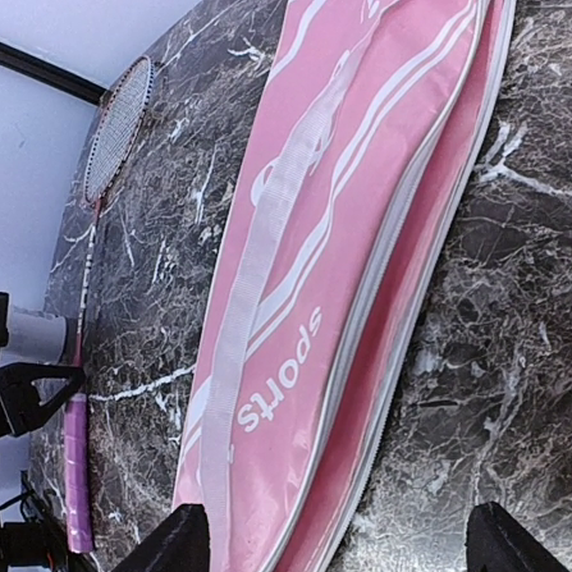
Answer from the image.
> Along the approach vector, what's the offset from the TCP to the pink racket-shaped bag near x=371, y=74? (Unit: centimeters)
The approach-axis offset between the TCP and the pink racket-shaped bag near x=371, y=74 is 16.7 cm.
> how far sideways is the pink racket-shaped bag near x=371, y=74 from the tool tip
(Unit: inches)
Lining my fingers up with the pink racket-shaped bag near x=371, y=74 takes a sideways move of 0.7 in to the right.
